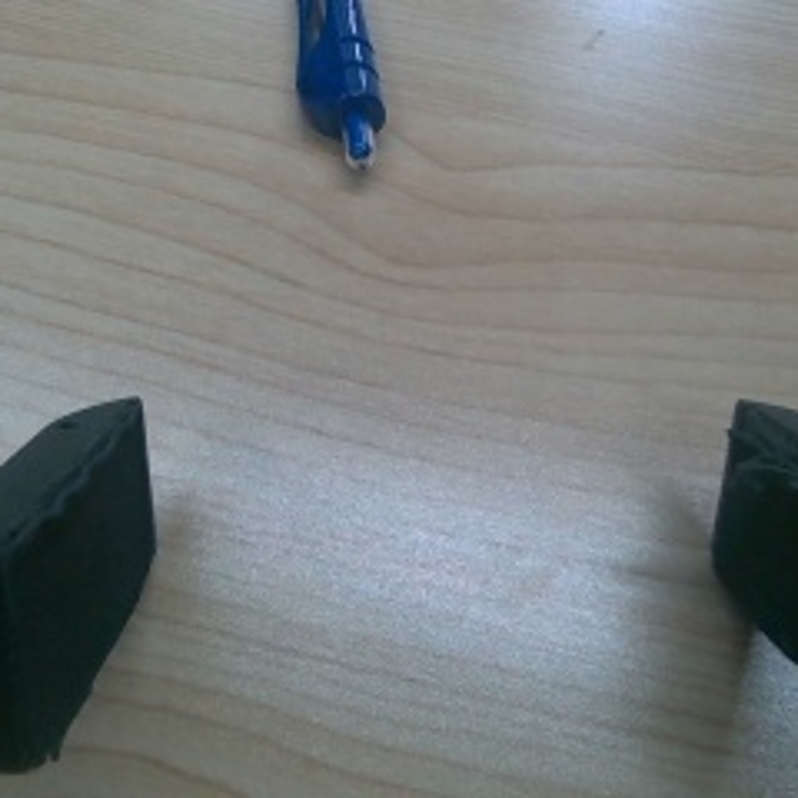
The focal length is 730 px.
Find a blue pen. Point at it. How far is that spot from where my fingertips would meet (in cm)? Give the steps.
Where the fingertips would meet: pixel (428, 440), depth ≈ 11.2 cm
Blue pen: pixel (340, 91), depth ≈ 13.7 cm
Ahead = object depth - fingertip depth = 13.7 - 11.2 = 2.5 cm
Right of the fingertips ≈ -1.5 cm
Down from the fingertips ≈ -6.5 cm
Distance = sqrt(ahead^2 + right^2 + down^2) = sqrt(2.5^2 + (-1.5)^2 + (-6.5)^2) = 7.1 cm
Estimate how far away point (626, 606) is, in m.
0.100
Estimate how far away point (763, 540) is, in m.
0.080
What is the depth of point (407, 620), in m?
0.099
